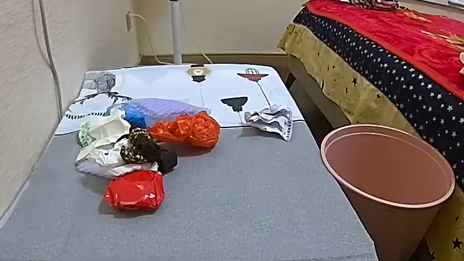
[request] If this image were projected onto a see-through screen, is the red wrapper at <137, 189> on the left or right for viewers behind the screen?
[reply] right
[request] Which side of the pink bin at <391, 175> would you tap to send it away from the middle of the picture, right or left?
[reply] left
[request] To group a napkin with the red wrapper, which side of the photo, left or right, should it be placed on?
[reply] left
